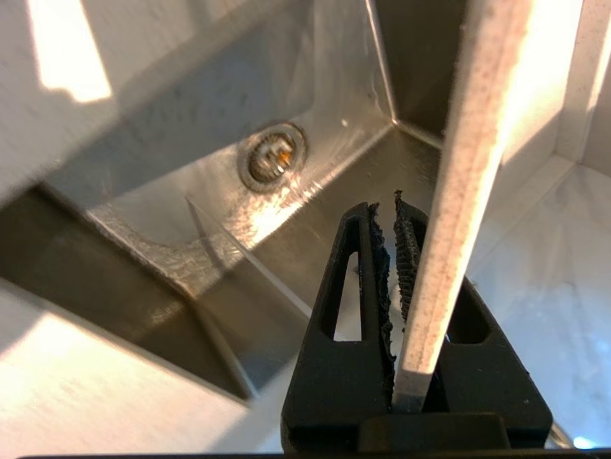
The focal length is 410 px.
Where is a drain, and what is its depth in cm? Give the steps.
Location: (273, 148)
Opposite edges: (239, 174), (305, 142)
Apparent span = √((305 - 239)² + (174 - 142)²) = 73 px
Physical span ≈ 11.5 cm
Distance from the camera = focal length · physical span / apparent span = 410 · 11.5 / 73 = 64.6 cm
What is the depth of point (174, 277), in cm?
59.8
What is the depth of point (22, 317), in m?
0.267
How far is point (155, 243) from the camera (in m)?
0.553
